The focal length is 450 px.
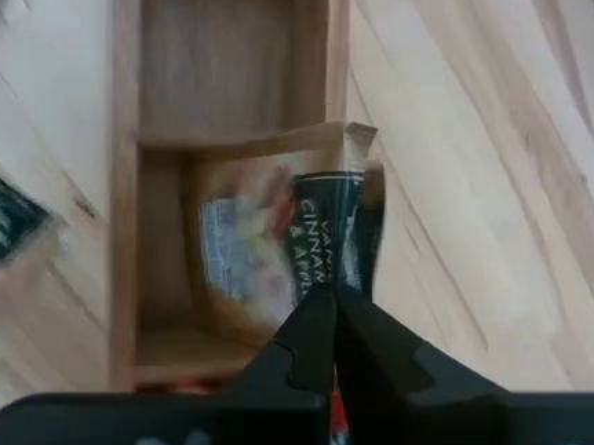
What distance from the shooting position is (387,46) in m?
0.218

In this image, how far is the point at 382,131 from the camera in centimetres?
22.1

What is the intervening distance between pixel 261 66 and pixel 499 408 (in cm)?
17.6

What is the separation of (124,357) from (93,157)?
0.270 ft

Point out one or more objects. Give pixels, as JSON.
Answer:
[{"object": "green sachet", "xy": [328, 241]}]

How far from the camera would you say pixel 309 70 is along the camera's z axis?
0.171 m

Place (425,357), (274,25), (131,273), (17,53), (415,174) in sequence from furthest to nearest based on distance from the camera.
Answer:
(415,174)
(274,25)
(17,53)
(131,273)
(425,357)

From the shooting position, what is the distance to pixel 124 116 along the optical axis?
0.135 metres

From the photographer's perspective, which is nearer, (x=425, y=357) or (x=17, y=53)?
(x=425, y=357)

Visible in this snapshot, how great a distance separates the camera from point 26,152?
16.8cm

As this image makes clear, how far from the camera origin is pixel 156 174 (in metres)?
0.179

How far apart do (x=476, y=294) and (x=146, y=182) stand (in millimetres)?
183

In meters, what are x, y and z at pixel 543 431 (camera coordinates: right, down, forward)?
(0.020, 0.017, 0.036)

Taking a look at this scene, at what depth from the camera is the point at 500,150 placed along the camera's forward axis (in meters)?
0.247

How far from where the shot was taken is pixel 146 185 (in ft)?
0.583

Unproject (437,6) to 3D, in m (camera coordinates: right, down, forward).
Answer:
(0.071, -0.109, 0.226)
